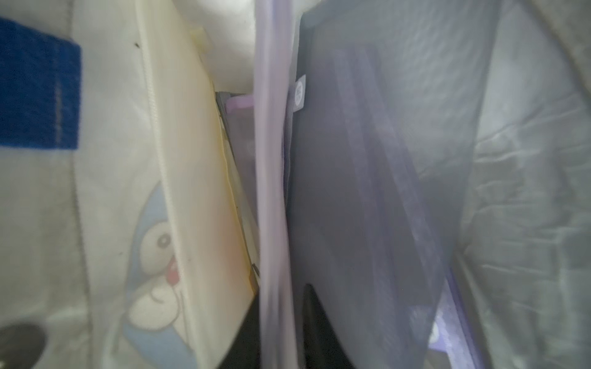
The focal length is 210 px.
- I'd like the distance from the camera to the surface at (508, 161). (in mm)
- About 94 mm
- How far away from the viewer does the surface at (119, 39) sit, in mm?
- About 89 mm
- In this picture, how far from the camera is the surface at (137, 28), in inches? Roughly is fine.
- About 4 in
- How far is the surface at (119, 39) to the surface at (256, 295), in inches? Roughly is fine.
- About 5 in
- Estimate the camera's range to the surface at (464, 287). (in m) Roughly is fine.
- About 0.11 m
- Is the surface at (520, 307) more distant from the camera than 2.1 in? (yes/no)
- Yes
